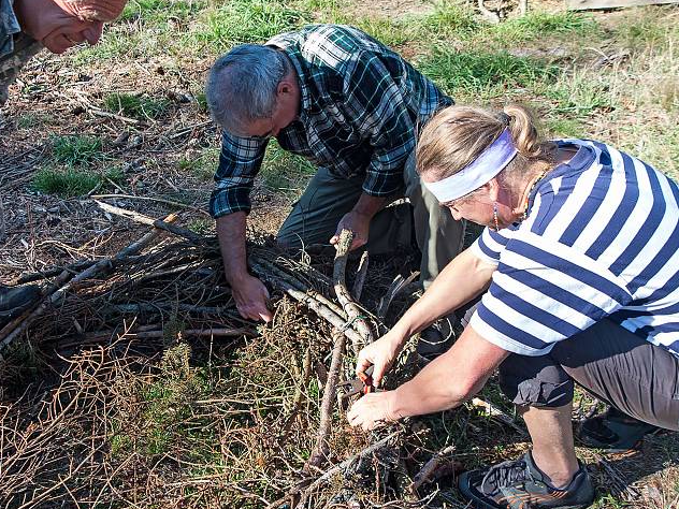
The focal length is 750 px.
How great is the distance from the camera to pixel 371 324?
9.06 ft

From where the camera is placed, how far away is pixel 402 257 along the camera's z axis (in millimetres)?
3629

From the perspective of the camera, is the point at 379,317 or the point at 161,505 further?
the point at 379,317

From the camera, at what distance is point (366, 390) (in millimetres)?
2520

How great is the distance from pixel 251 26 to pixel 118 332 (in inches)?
148

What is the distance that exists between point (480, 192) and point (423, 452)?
1.08m

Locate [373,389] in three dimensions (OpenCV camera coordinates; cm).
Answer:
(11, 45, 249)

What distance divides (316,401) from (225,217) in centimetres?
85

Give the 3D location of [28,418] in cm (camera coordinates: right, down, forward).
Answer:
(-116, 61, 275)

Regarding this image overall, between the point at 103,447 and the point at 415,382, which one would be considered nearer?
the point at 415,382

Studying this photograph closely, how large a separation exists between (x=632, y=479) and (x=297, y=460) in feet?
3.91

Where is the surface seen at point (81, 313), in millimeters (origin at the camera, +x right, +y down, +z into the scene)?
(-1037, 235, 2968)

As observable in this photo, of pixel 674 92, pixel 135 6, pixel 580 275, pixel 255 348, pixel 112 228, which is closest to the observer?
pixel 580 275

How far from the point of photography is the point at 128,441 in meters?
2.63

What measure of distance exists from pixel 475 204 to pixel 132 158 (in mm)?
3067

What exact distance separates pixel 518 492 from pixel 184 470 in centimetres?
116

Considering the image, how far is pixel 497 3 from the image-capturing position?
6.48 m

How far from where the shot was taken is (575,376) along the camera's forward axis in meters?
2.35

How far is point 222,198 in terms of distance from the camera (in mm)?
3032

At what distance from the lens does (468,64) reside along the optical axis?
5.34 metres

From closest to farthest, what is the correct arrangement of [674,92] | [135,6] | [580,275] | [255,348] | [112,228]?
1. [580,275]
2. [255,348]
3. [112,228]
4. [674,92]
5. [135,6]

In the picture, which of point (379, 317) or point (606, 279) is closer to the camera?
point (606, 279)

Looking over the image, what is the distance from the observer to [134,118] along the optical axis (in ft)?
16.5
